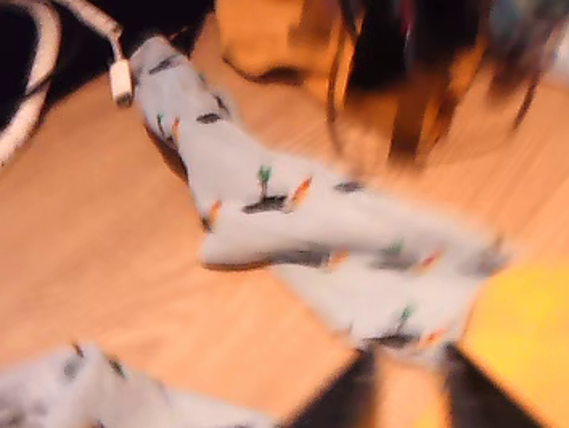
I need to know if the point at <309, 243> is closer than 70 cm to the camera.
yes
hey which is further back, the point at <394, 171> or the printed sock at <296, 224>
point at <394, 171>
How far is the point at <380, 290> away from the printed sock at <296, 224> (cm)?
4.7
